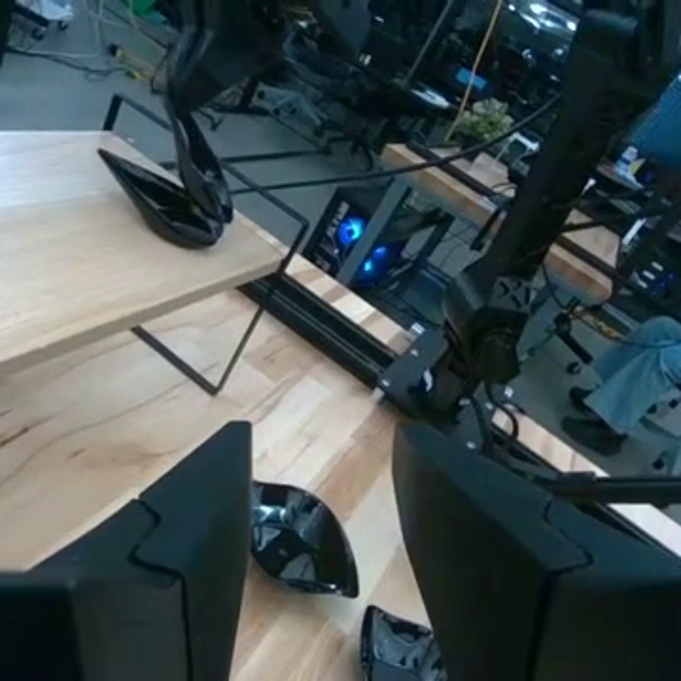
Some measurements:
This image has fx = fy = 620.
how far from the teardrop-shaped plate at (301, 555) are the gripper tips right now About 32.9cm.
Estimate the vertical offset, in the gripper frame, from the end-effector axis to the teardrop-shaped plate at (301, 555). 21.9cm down.
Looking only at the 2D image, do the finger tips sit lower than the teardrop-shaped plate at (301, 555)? No.
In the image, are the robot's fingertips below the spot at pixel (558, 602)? No.
